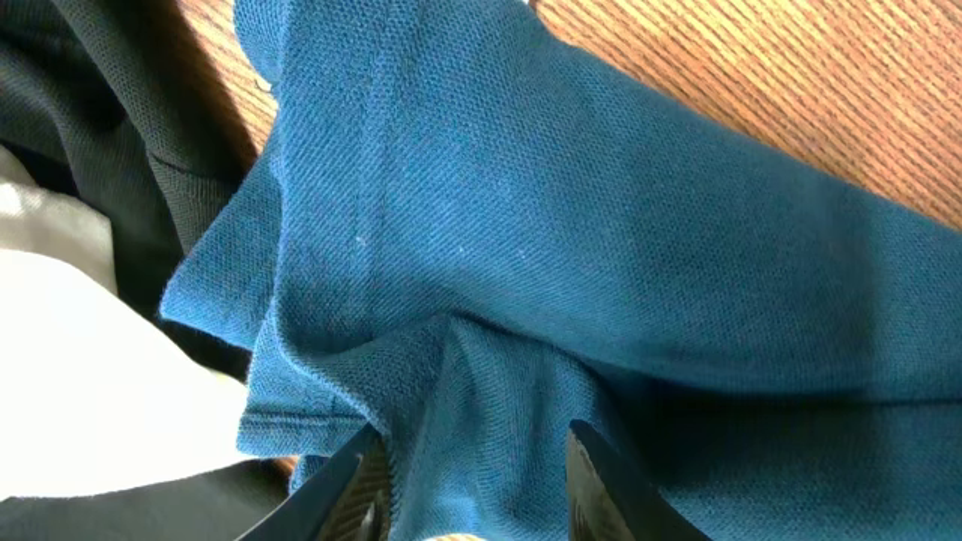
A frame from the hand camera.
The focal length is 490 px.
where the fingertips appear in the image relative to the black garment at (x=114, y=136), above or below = below
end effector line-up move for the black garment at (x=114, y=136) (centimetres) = left 9.3 and up 4.9
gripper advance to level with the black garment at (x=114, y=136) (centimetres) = 5.5
